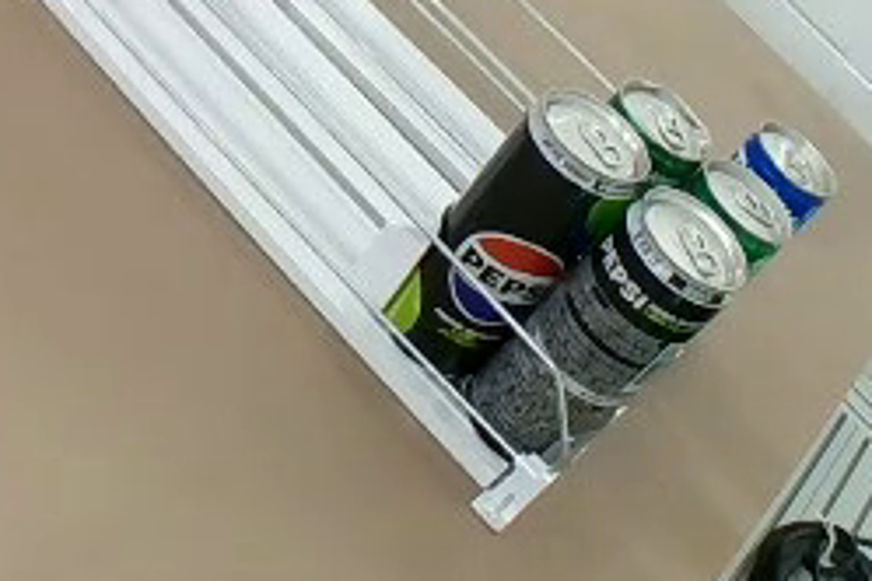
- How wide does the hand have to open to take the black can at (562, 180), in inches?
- Roughly 2.0 inches.
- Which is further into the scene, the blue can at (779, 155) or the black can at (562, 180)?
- The blue can is more distant.
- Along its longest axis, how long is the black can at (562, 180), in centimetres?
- About 13.6 centimetres, I think.
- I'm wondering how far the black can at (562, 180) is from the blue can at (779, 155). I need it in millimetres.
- Looks like 166 millimetres.
